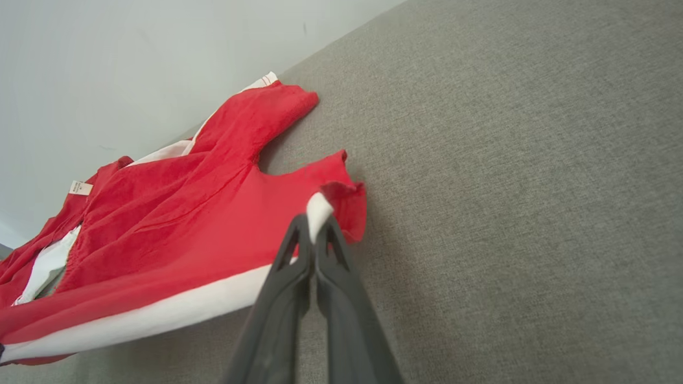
[request] Estimate how far from the lens the garment @ <190, 217> is. I need it in centimetres.
[reply] Approx. 27.4cm
[request] Estimate how far from the lens point <354, 107> is. I need it in centimetres.
[reply] Approx. 28.1cm
[request] Estimate how far from the lens point <165, 221> is. I need it in centimetres.
[reply] Approx. 27.8cm
